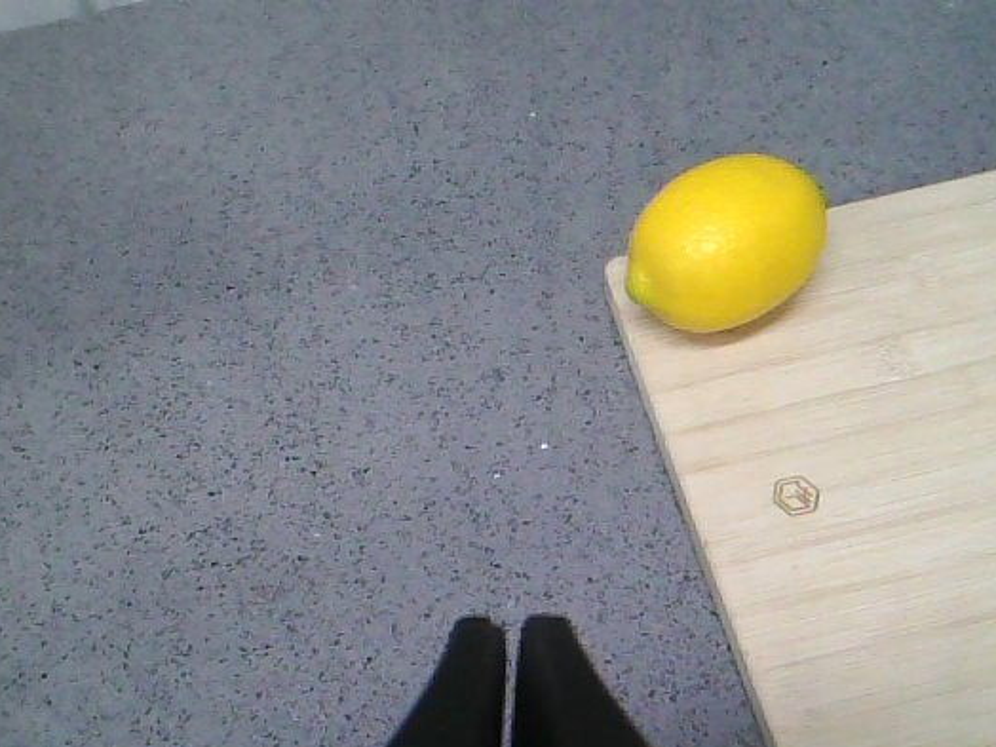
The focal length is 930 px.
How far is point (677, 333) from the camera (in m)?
0.407
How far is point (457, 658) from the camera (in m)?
0.098
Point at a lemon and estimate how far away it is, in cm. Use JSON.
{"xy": [728, 238], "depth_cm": 35.9}
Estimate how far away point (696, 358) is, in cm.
39.9
